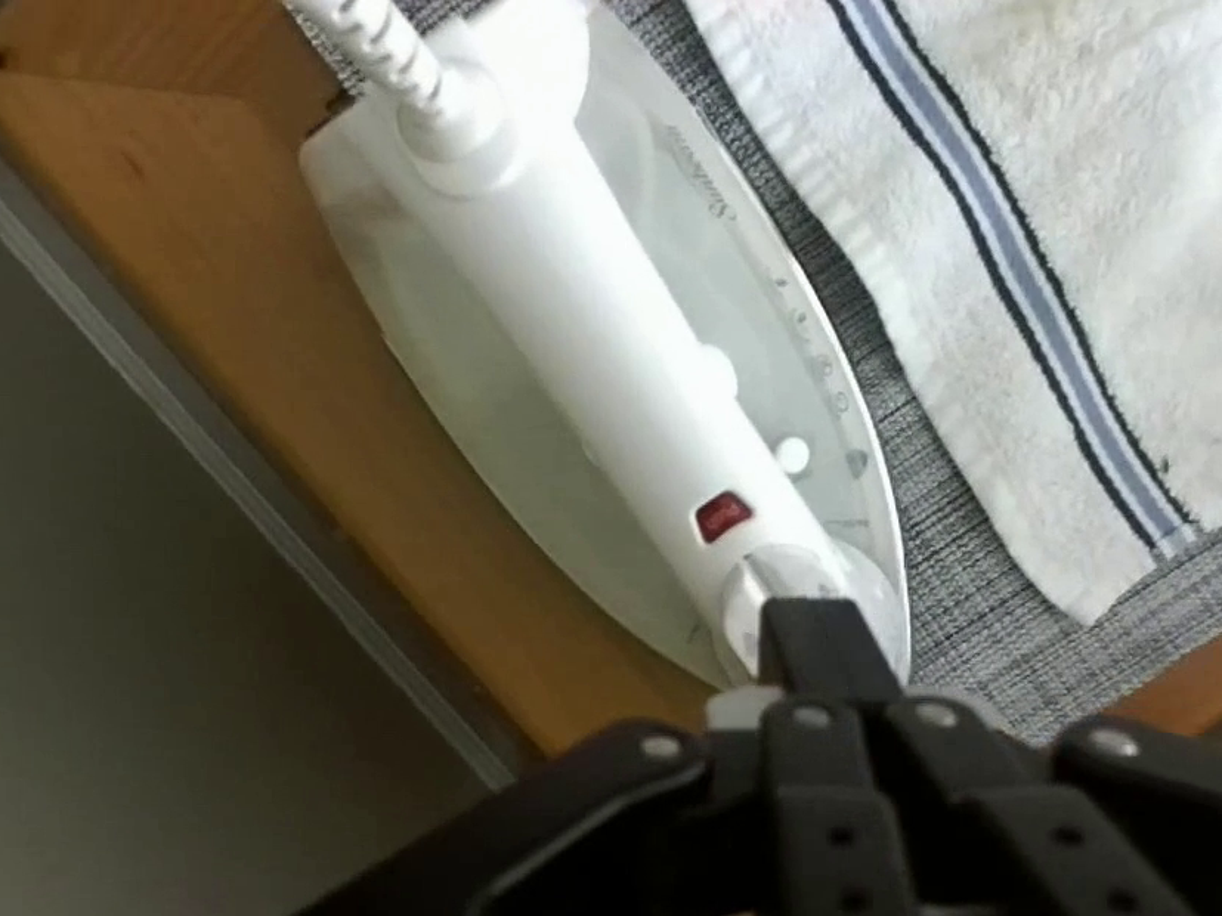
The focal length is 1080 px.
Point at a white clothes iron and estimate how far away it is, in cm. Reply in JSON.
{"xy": [609, 337], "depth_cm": 21.7}
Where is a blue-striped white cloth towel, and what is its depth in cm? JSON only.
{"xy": [1187, 209], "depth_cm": 32.6}
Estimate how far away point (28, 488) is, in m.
0.67
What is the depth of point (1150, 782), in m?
0.11
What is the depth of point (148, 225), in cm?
33.6
